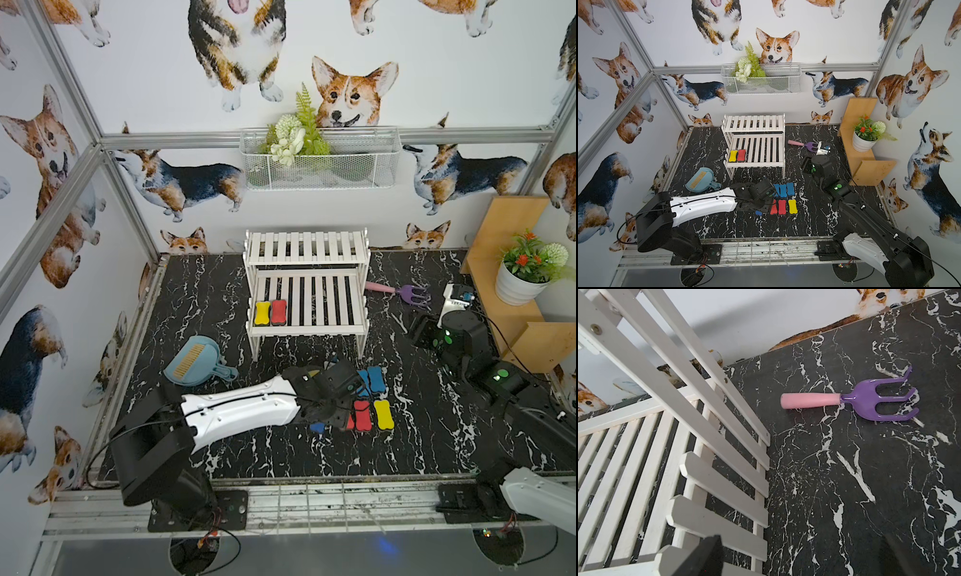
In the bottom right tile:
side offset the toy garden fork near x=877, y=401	right 11 centimetres
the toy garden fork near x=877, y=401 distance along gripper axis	28 centimetres
